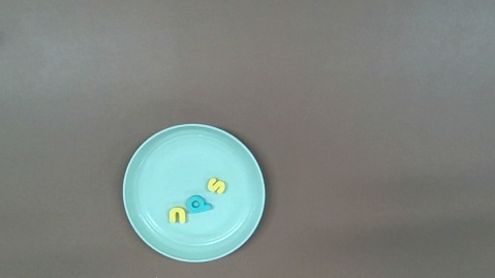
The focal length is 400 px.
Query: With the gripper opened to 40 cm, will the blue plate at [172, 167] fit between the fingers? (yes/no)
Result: yes
